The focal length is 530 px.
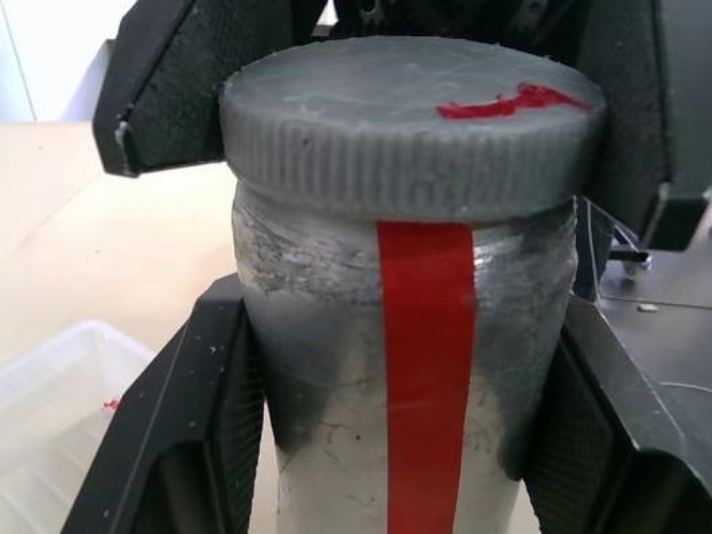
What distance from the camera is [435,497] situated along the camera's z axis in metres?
0.073

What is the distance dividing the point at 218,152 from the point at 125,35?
1.9 cm

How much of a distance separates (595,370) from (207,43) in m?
0.063

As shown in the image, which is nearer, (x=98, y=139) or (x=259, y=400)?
(x=98, y=139)

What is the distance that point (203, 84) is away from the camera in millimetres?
65

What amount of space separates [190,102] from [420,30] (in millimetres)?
66

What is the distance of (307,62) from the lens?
0.225ft

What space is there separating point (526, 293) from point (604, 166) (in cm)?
1.7

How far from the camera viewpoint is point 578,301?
78 millimetres

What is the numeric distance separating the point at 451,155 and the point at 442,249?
10 millimetres

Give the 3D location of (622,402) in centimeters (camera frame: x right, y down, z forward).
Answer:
(3.1, 1.6, 6.2)

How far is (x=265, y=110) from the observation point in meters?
0.056

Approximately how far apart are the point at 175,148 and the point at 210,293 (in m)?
0.024

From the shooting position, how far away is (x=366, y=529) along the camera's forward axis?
78mm

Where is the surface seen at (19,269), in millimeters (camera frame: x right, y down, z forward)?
(-207, 2, 320)

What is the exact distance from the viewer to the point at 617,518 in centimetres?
6.2

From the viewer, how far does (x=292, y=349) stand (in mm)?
66

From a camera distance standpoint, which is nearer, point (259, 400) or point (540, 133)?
point (540, 133)

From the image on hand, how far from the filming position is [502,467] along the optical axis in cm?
7.5

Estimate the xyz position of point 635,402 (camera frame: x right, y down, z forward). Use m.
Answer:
(0.032, 0.016, 0.062)
